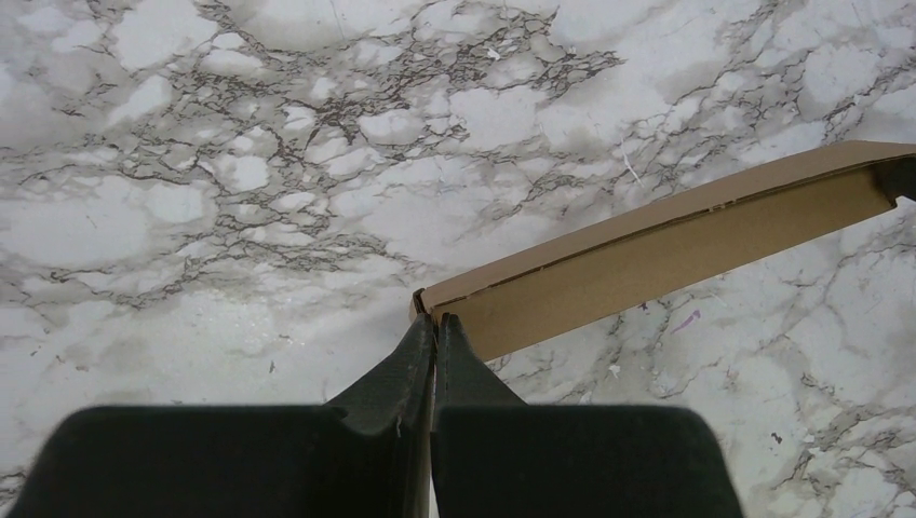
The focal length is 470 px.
left or right of the jaws: the box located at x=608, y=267
Answer in JSON.
Answer:
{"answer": "right"}
How far should I advance the hand so its fingertips are level with the box, in cm? Roughly is fine. Answer in JSON.
Answer:
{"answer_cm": 3}
